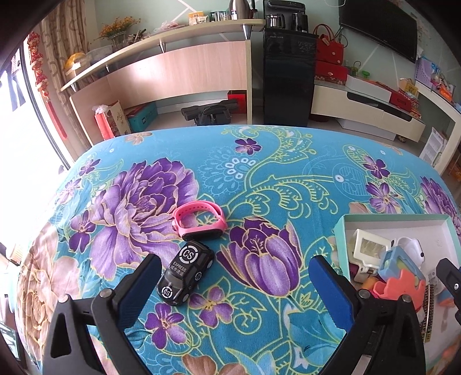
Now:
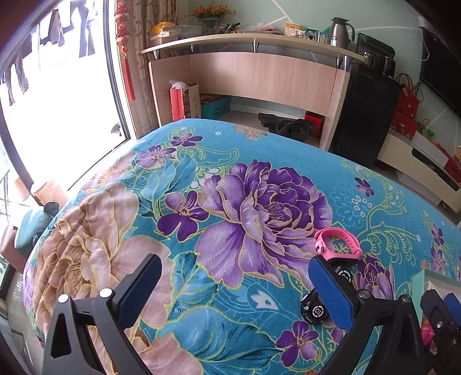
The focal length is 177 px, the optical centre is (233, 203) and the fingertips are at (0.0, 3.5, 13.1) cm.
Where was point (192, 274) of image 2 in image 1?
[88, 275]
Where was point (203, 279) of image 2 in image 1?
[94, 277]
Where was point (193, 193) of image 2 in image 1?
[86, 212]
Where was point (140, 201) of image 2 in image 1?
[58, 231]
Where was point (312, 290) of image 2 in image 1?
[165, 271]
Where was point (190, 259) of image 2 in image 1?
[87, 264]
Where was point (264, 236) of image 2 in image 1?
[131, 230]
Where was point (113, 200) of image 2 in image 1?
[45, 236]
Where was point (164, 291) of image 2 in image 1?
[75, 293]
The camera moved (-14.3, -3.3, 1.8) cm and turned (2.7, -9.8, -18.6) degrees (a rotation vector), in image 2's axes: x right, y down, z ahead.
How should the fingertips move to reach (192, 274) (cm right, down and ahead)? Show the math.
Same point in image 1: (88, 275)
Lens distortion: too large to triangulate
Estimated depth ≈ 17.3 cm
Right of the camera ≈ -4.3 cm
Down from the camera ≈ 7.5 cm
Offset = (right, down, depth) − fingertips = (-4.3, 7.5, 17.3) − (0.0, 3.5, 13.1) = (-4.3, 4.0, 4.2) cm
Between the fingers? no
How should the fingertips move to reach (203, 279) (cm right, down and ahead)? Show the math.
Same point in image 1: (94, 277)
Lens distortion: too large to triangulate
Estimated depth ≈ 17.0 cm
Right of the camera ≈ -3.2 cm
Down from the camera ≈ 7.9 cm
Offset = (right, down, depth) − fingertips = (-3.2, 7.9, 17.0) − (0.0, 3.5, 13.1) = (-3.2, 4.4, 3.9) cm
Between the fingers? no
